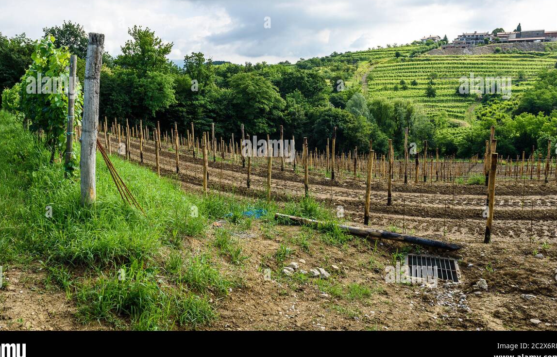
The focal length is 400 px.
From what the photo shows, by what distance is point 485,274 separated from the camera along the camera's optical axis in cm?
665

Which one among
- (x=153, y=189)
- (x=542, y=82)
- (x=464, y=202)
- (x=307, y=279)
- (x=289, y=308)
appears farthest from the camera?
(x=542, y=82)

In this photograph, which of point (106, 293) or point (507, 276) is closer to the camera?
point (106, 293)

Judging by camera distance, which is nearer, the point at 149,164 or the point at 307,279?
the point at 307,279

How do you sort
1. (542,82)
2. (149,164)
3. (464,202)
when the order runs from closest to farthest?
1. (464,202)
2. (149,164)
3. (542,82)

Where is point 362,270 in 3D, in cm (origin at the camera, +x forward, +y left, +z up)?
(680, -142, -155)

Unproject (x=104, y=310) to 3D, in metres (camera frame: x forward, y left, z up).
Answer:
(4.01, 1.76, -1.33)

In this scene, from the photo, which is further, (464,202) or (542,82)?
(542,82)

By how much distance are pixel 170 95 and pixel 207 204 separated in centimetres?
3253

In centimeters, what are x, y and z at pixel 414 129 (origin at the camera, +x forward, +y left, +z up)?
(4335, -1466, 531)

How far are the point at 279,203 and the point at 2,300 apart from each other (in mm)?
8085

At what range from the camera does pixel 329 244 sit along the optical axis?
749 cm

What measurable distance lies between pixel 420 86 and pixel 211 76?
3416 centimetres

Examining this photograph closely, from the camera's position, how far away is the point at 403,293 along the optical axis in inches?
237

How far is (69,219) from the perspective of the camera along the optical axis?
509 centimetres

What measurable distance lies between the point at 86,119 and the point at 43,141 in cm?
363

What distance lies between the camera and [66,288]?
14.0 feet

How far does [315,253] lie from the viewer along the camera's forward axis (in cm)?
697

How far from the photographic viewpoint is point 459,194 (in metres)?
14.3

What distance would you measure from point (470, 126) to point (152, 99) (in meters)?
35.7

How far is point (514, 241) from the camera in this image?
27.1ft

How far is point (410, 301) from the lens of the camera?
5758 mm
